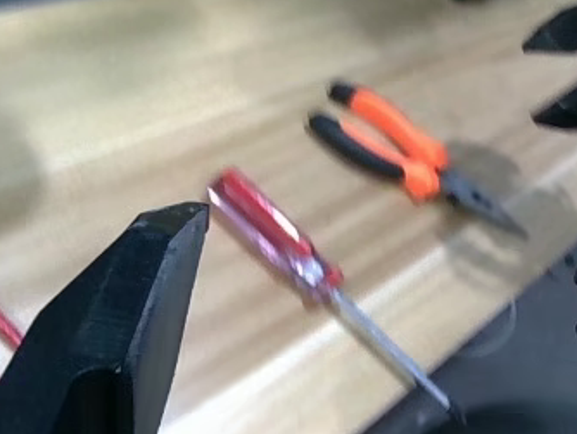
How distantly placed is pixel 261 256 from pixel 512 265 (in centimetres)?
17.0

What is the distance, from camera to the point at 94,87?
0.379m

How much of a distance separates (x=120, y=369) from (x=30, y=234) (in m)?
0.259

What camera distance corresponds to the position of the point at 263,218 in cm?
35.9

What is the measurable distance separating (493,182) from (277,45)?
0.173m

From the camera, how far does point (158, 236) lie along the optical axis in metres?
0.107

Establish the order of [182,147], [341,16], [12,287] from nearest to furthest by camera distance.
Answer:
[12,287], [182,147], [341,16]

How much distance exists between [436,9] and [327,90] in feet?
0.538

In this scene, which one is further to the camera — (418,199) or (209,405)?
(418,199)

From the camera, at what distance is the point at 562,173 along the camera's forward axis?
49.9 cm

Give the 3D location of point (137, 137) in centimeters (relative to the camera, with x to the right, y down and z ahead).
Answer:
(-7.9, -4.2, 37.3)

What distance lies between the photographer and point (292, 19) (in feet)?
1.544

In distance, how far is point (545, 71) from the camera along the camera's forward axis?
0.565 m

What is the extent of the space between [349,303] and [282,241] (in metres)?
0.048

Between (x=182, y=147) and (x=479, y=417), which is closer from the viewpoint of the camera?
(x=182, y=147)

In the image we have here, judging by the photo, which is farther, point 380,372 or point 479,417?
point 479,417

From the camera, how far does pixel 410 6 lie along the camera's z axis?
1.754 feet

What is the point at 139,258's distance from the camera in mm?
101

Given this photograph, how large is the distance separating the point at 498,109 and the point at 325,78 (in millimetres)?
147

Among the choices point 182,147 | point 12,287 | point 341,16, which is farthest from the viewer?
point 341,16

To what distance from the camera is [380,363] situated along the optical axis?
0.353 m

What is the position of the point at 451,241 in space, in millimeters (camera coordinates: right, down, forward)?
(101, 15, 418)

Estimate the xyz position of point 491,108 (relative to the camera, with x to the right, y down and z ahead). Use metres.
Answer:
(0.154, -0.083, 0.507)
